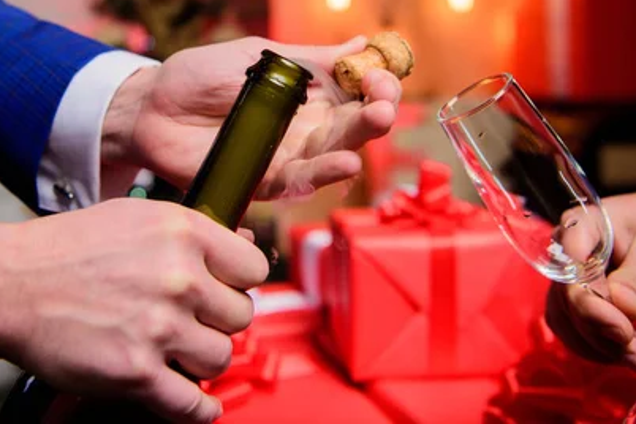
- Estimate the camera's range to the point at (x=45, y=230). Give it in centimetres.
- 48.7 centimetres
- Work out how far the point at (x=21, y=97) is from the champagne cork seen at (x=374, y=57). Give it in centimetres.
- 27.0 centimetres
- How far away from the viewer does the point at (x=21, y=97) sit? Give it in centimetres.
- 70.8 centimetres
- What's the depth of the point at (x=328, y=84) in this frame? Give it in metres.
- 0.579 metres
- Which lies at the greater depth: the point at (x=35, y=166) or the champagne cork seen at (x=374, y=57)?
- The point at (x=35, y=166)
